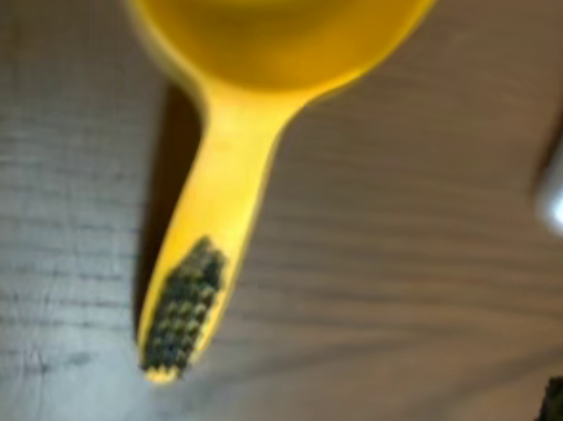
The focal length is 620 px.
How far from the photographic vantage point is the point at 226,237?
0.146 metres

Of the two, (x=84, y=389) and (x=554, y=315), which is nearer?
(x=84, y=389)

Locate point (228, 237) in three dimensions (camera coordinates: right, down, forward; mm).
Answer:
(-13, 6, 146)

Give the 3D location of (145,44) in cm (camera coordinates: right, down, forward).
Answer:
(-3.1, -3.8, 13.8)

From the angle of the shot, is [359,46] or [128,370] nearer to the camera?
[359,46]

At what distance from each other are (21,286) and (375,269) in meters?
0.103

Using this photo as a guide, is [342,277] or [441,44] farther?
[342,277]

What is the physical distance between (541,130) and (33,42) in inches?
5.85

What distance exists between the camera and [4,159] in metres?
0.137

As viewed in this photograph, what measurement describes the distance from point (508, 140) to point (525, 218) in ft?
0.105

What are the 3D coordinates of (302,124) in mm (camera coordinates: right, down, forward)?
(5, -22, 163)

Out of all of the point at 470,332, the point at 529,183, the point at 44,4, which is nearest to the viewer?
the point at 44,4

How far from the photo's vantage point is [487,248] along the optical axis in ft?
0.685

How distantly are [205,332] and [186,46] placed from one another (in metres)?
0.077

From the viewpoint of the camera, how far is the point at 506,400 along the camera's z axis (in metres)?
0.250

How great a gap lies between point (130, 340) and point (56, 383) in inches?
0.92

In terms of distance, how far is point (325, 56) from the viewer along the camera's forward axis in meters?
0.136

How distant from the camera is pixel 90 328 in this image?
0.538 feet

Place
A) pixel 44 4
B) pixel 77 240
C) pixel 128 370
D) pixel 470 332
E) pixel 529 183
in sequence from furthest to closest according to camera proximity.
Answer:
pixel 470 332 → pixel 529 183 → pixel 128 370 → pixel 77 240 → pixel 44 4

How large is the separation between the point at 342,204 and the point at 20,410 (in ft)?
0.349

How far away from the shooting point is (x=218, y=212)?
141mm

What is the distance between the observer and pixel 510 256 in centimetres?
21.4

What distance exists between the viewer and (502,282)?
219 mm
